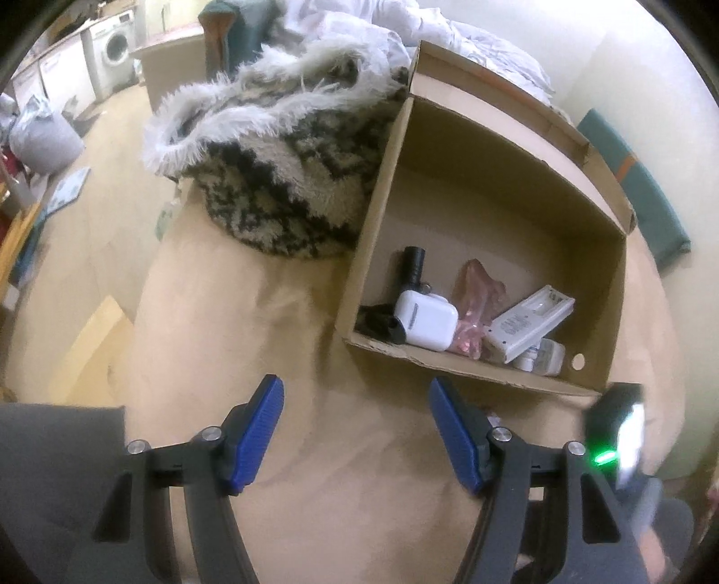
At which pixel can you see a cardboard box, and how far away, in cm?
(489,197), 25.9 cm

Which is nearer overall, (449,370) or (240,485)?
(240,485)

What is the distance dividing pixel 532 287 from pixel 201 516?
341 millimetres

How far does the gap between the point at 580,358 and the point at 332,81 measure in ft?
1.294

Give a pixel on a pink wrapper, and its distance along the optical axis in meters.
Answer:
(480, 296), 0.265 meters

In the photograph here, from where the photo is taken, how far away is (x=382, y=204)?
0.152 metres

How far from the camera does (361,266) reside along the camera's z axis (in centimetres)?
16.1

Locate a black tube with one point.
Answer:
[413, 265]

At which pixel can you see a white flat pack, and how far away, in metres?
(530, 324), 0.239 metres

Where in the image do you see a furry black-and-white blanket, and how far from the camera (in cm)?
(279, 162), 20.7 cm

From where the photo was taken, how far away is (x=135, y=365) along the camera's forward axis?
0.184m

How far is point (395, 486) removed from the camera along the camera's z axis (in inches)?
7.61

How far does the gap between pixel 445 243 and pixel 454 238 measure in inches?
0.46

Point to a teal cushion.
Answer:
(629, 179)

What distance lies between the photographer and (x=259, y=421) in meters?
0.086

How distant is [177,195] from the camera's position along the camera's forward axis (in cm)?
80.1

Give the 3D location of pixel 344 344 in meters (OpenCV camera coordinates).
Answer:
(-0.010, 0.034, 0.235)

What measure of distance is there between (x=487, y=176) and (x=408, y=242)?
4.11 inches

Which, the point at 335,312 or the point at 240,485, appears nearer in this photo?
the point at 240,485

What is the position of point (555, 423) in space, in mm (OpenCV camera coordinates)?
(240, 143, 249)

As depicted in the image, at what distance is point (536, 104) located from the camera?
0.239 m

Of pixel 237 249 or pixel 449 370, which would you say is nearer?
pixel 449 370

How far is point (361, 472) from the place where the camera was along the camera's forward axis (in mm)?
193
